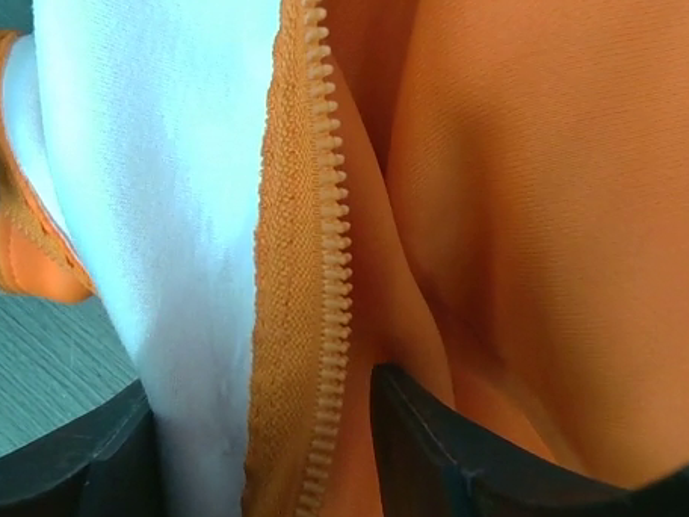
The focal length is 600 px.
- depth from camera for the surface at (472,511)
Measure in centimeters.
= 7.1
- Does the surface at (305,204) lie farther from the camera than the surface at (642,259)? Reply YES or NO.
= NO
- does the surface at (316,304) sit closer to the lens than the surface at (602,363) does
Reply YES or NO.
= YES
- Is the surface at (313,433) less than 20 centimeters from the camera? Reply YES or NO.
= YES
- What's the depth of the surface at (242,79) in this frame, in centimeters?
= 11.0
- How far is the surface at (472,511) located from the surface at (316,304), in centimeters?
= 4.2
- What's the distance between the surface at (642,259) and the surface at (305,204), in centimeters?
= 9.3
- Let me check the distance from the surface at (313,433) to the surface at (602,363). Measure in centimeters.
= 9.2
